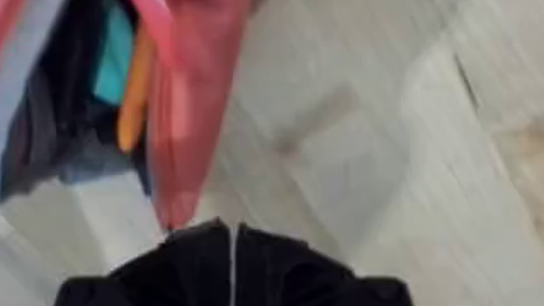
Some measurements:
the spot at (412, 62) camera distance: 28.0 cm
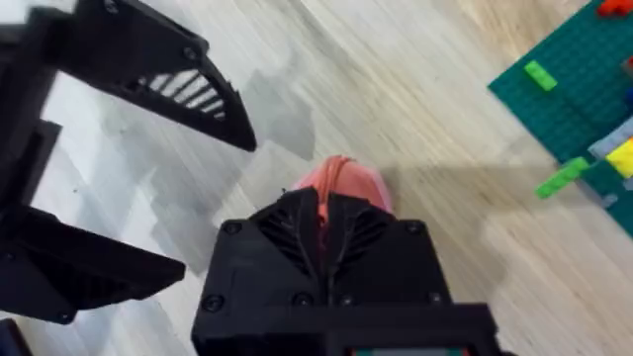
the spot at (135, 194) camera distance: 34.8 cm
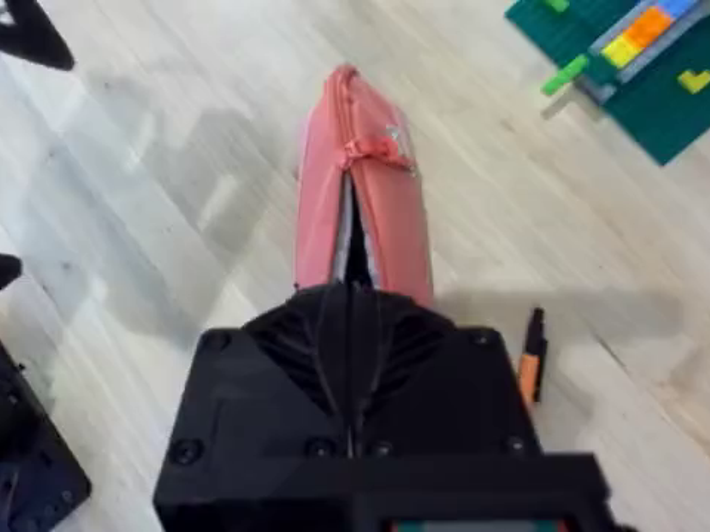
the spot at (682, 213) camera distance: 37.3 cm
